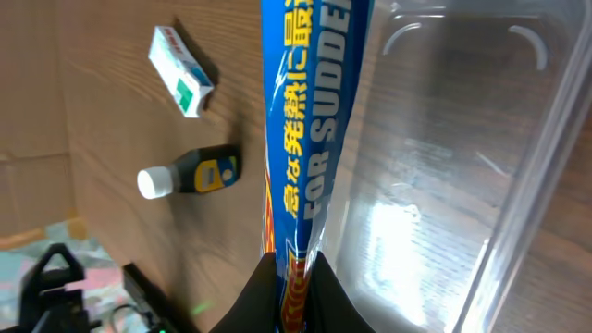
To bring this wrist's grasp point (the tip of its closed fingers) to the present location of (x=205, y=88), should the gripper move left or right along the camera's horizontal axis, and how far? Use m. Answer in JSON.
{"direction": "left", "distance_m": 0.103}

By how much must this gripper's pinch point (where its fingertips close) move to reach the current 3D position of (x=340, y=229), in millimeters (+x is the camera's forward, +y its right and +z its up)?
(196, 46, -28)

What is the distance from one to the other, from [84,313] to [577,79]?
1.812ft

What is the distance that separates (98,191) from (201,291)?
420mm

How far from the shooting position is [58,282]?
0.387 meters

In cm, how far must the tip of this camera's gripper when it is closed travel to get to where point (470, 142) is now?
17.5

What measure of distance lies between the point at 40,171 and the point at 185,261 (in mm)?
588

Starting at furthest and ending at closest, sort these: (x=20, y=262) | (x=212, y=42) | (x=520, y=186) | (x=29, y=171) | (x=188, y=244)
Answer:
1. (x=20, y=262)
2. (x=29, y=171)
3. (x=188, y=244)
4. (x=212, y=42)
5. (x=520, y=186)

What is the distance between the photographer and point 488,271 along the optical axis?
0.215 metres

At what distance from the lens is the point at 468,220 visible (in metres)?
0.218

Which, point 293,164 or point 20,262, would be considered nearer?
point 293,164

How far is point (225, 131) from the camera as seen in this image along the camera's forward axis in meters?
0.375

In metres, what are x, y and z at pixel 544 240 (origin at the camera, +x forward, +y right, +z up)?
(0.191, 0.162, -0.048)

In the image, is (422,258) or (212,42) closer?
(422,258)

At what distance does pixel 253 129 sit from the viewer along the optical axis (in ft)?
1.122

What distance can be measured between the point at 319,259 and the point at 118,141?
2.026 feet

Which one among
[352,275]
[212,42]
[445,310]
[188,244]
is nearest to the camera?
[445,310]

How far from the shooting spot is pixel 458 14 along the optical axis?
198mm

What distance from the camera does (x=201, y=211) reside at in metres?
0.442

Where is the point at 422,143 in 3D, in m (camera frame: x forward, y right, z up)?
(0.228, 0.098, 0.016)

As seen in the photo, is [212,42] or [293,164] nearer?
[293,164]

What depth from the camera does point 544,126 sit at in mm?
181

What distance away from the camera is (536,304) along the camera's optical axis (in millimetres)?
201

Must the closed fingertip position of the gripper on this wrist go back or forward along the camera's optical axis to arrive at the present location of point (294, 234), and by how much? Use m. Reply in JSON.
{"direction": "back", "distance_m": 0.031}

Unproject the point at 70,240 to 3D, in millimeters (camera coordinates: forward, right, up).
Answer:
(919, -689, -231)

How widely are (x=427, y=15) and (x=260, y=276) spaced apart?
0.710 ft

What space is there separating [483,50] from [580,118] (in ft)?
0.220
